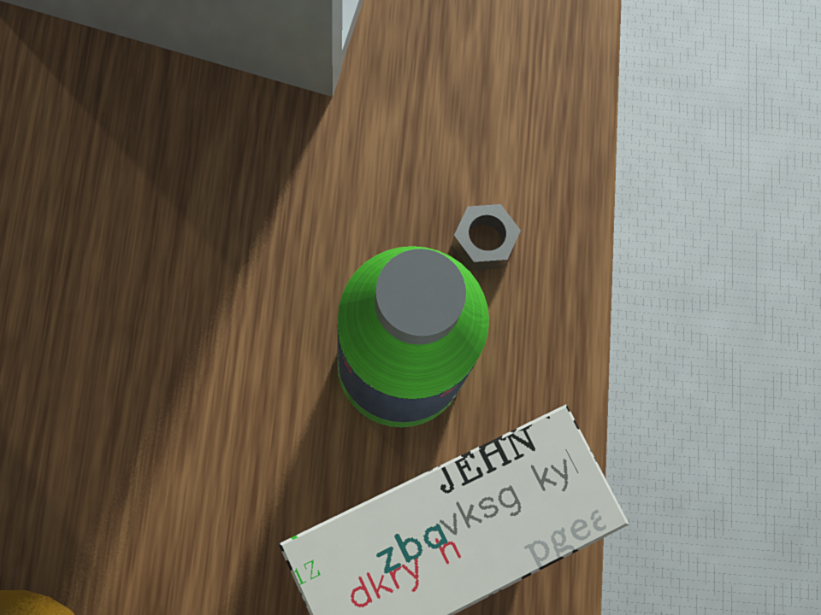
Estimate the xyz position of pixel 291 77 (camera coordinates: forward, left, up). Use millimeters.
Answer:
(504, 54, 105)

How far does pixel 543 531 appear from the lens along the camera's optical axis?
0.992ft

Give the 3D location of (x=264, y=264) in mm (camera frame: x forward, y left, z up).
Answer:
(489, 64, 19)

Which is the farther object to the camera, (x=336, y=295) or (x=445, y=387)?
(x=336, y=295)

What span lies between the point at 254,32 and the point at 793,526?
1.078 m

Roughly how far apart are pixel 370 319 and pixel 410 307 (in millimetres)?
23

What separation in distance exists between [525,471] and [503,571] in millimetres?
28

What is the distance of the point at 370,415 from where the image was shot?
0.465 meters

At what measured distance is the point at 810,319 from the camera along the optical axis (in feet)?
4.589

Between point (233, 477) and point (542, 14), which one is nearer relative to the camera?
point (233, 477)

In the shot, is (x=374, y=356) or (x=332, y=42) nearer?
(x=374, y=356)

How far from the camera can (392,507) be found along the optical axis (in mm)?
301

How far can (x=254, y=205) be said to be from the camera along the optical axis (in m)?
0.496

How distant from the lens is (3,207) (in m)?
0.488

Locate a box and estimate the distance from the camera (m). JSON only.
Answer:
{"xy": [460, 527], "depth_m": 0.301}

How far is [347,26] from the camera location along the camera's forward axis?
0.504 meters

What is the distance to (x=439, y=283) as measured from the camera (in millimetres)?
368

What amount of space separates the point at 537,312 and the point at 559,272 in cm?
2.2
